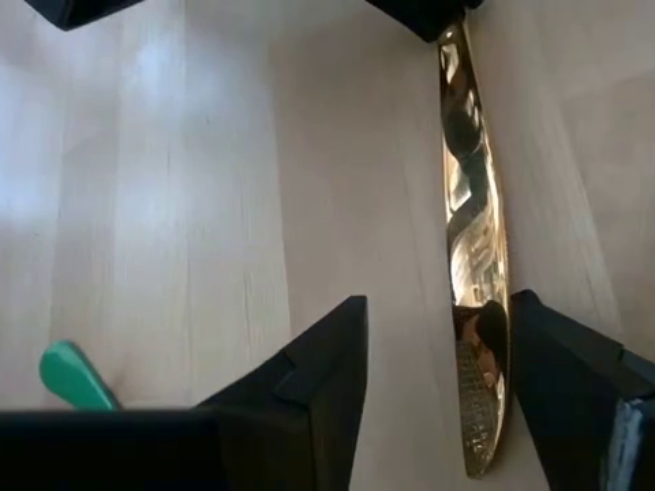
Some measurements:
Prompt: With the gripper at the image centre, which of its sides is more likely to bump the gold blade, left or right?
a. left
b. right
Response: b

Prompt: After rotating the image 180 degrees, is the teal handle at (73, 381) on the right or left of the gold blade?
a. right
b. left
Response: a

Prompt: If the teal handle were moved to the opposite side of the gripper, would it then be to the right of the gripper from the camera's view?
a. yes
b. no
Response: a

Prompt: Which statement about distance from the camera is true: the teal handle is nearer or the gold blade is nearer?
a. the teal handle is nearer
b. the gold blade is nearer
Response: b

